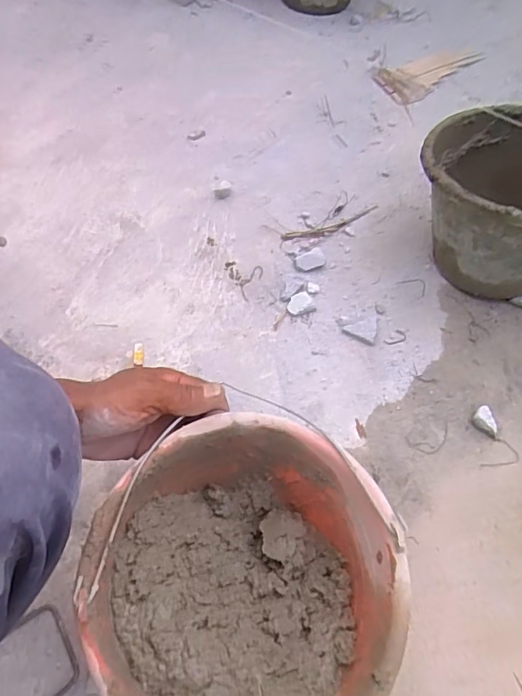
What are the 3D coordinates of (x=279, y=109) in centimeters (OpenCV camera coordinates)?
(3.4, -43.5, 92.8)

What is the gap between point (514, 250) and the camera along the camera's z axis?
2.002 feet

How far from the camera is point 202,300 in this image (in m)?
0.690

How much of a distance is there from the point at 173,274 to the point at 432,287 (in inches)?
14.44

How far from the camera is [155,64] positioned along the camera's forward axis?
1.002 m

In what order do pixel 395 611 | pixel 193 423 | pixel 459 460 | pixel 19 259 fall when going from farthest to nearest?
pixel 19 259
pixel 459 460
pixel 193 423
pixel 395 611

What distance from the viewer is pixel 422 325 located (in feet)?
2.262

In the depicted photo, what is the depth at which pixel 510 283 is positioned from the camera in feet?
2.189

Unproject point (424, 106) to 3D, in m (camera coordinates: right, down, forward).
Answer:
(0.300, -0.444, 0.935)

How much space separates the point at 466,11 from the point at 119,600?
1210 millimetres

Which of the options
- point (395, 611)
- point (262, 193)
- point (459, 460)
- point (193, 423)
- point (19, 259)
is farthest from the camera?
point (262, 193)

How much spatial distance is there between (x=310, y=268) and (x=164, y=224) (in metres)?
0.229

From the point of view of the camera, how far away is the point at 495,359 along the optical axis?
66.8cm

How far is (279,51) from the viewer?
3.305 ft

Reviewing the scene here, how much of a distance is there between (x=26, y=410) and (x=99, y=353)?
0.444m

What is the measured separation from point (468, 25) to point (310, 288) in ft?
2.423

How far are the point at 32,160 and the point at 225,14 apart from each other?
0.557m

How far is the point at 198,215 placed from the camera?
769mm

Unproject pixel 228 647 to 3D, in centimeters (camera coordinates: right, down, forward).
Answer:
(-2.3, 21.5, 36.6)

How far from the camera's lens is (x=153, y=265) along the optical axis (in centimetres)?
71.4

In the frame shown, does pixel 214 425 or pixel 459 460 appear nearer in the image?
pixel 214 425

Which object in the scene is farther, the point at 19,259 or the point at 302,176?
the point at 302,176

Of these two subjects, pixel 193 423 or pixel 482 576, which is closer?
pixel 193 423
